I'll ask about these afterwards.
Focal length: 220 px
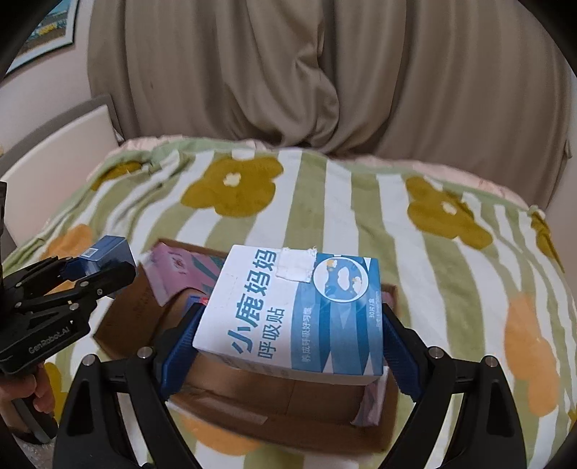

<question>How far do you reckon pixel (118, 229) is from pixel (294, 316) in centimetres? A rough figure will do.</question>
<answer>52 cm.</answer>
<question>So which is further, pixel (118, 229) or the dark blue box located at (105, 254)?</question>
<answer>Pixel (118, 229).</answer>
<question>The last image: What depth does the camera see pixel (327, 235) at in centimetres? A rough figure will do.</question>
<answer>40 cm.</answer>
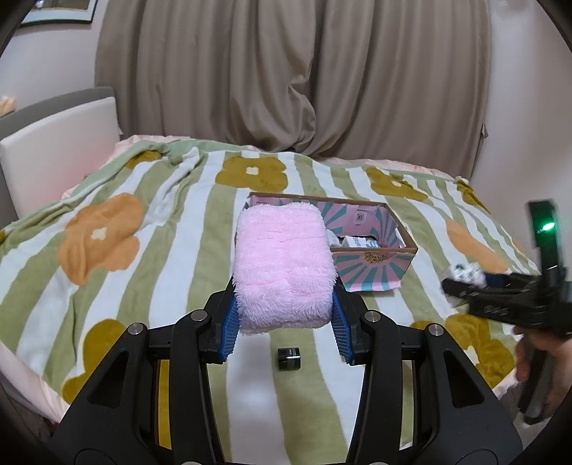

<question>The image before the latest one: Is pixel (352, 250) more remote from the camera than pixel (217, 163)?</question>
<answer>No.</answer>
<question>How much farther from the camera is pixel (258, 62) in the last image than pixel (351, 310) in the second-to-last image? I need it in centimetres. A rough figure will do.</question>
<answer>67 cm.</answer>
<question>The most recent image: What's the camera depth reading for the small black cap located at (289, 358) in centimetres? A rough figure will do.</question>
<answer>26 cm.</answer>
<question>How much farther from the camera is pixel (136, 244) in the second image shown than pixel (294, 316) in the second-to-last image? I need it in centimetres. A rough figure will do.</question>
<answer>33 cm.</answer>
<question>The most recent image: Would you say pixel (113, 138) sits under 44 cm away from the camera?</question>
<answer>No.</answer>
